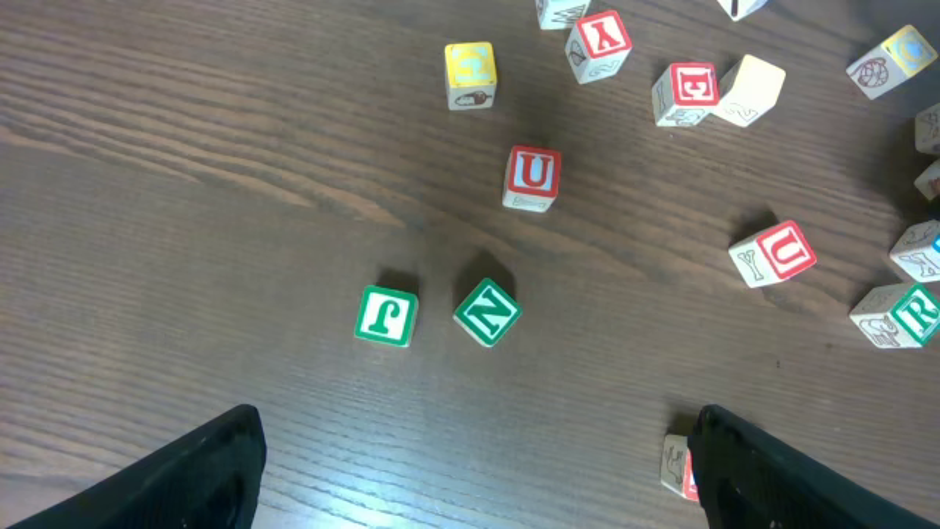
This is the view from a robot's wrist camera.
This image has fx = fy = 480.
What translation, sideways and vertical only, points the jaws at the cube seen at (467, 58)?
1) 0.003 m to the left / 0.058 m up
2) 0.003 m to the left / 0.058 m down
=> 1
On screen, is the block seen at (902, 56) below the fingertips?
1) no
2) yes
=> 1
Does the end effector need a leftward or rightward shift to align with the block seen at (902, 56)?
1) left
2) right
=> 2
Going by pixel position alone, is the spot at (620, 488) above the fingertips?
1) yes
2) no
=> 2
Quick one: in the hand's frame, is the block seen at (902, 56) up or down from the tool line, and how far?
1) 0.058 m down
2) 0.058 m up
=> 2
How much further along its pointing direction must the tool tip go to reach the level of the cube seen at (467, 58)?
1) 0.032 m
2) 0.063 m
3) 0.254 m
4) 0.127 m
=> 3
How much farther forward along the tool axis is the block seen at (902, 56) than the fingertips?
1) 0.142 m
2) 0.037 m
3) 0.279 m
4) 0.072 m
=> 3
